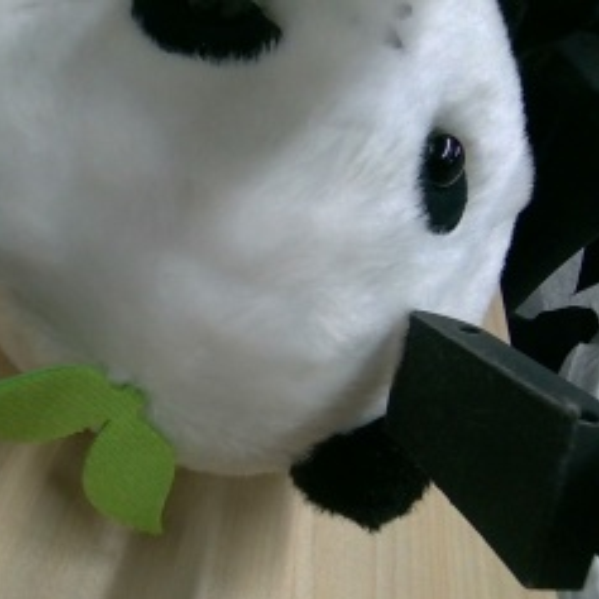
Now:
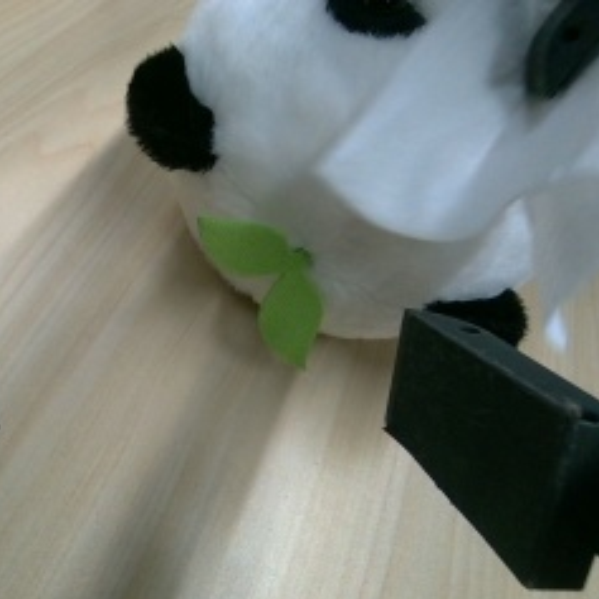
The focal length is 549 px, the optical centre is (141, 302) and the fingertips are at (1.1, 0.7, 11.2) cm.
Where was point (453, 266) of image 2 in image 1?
[350, 404]
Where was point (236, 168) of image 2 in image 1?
[13, 270]
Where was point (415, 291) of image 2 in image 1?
[300, 432]
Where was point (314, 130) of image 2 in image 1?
[124, 213]
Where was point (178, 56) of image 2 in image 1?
out of view
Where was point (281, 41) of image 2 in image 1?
[64, 65]
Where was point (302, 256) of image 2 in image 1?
[132, 395]
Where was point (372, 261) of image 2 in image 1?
[235, 406]
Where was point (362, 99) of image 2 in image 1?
[191, 165]
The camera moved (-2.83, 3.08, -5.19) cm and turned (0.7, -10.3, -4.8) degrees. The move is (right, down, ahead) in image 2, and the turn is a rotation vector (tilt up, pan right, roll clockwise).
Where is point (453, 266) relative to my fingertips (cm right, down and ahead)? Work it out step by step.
In image 1: (350, 404)
Lens distortion: small
With the camera's turn undone = (350, 404) rotated by (-0.7, 10.3, 4.8) degrees = (462, 444)
Disparity in y = 444 - 266 = 178 px
Pixels from centre = 444 - 302 = 142 px
Depth = (focal length × move down - pixels from centre × move ahead) / disparity = (549 × 3.08 - 142 × (-5.19)) / 178 = (1690.92 - (-736.98)) / 178 = 2427.9 / 178 = 13.6 cm
Right of the camera = (x - centre x) × depth / focal length = (453 - 141) × 13.6 / 549 = 7.7 cm
Down from the camera = (y - centre y) × depth / focal length = (266 - 302) × 13.6 / 549 = -0.9 cm
From the fingertips = (right, down, depth) - fingertips = (7.7, -0.9, 13.6) - (1.1, 0.7, 11.2) = (6.6, -1.6, 2.4) cm
Between the fingers? no
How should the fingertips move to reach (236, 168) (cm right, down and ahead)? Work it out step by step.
In image 1: (13, 270)
Lens distortion: small
With the camera's turn undone = (13, 270) rotated by (-0.7, 10.3, 4.8) degrees = (117, 271)
Disparity in x = 117 - 236 = -119 px
Pixels from centre = 117 - 141 = -24 px
Depth = (focal length × move right - pixels from centre × move ahead) / disparity = (549 × (-2.83) - (-24) × (-5.19)) / (-119) = (-1553.67 - 124.56) / (-119) = -1678.23 / (-119) = 14.1 cm
Right of the camera = (x - centre x) × depth / focal length = (236 - 141) × 14.1 / 549 = 2.4 cm
Down from the camera = (y - centre y) × depth / focal length = (168 - 302) × 14.1 / 549 = -3.4 cm
From the fingertips = (right, down, depth) - fingertips = (2.4, -3.4, 14.1) - (1.1, 0.7, 11.2) = (1.3, -4.1, 2.9) cm
Between the fingers? no
